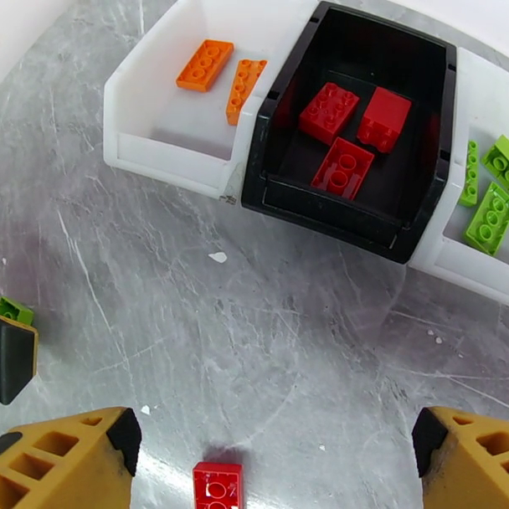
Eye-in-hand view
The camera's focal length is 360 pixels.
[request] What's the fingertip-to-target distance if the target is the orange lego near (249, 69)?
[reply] 29 centimeters
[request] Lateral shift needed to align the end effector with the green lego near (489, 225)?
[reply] 17 centimeters right
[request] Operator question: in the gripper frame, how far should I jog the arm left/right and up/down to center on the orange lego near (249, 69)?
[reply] 2 centimeters left, then 10 centimeters up
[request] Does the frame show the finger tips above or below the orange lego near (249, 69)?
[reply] below
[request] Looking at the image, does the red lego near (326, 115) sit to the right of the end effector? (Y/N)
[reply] Y
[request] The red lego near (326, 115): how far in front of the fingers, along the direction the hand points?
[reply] 23 centimeters
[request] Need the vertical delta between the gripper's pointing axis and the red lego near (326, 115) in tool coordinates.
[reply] 6 centimeters up
